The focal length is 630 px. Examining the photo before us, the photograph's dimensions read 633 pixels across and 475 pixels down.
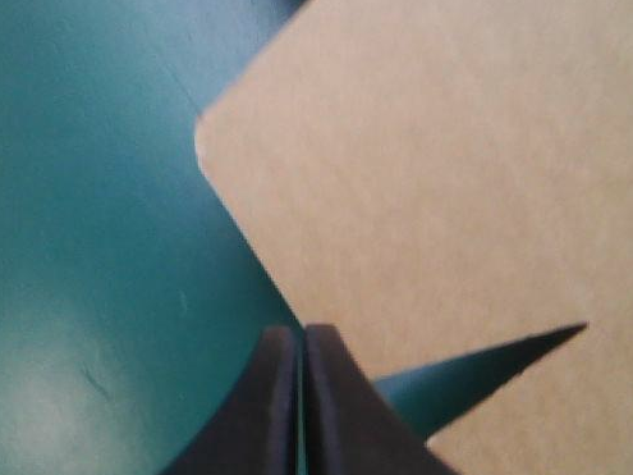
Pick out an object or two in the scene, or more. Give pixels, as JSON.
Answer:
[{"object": "lid", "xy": [467, 188]}]

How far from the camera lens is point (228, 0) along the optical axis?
0.298 metres

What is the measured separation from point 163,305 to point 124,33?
0.130 m

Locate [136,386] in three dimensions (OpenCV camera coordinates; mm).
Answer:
(-82, 67, 290)

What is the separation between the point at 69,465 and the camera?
0.288 m

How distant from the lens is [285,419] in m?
0.088

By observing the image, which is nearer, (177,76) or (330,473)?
(330,473)

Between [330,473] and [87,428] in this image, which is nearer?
[330,473]

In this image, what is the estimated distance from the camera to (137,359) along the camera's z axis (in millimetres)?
290

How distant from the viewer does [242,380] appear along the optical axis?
0.096m

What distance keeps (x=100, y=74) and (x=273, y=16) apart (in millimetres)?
87

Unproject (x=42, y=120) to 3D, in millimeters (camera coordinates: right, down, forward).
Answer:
(-129, -55, 293)

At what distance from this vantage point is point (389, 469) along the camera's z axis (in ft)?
0.241

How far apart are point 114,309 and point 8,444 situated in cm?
7.6

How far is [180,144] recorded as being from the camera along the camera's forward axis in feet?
0.965

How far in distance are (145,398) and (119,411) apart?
0.013 m

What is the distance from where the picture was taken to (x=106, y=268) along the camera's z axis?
29.1cm
